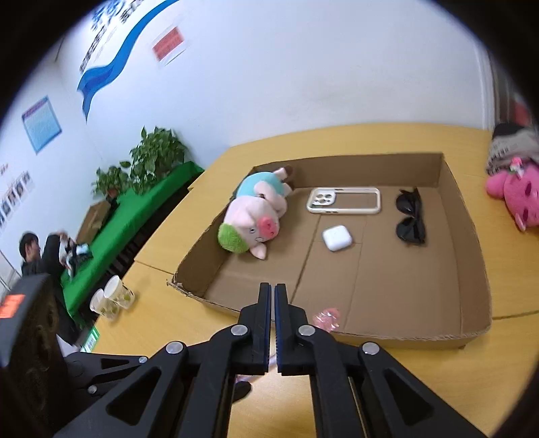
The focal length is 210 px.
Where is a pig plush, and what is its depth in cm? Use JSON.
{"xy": [253, 219], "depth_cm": 34.9}
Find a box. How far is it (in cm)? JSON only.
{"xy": [404, 339], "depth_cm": 14.0}
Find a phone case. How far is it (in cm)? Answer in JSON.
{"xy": [344, 200], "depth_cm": 41.0}
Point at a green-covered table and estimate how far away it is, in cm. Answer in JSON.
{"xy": [135, 202], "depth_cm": 113.0}
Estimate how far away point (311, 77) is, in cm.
65.0
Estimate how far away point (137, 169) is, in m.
1.060
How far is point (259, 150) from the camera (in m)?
0.843
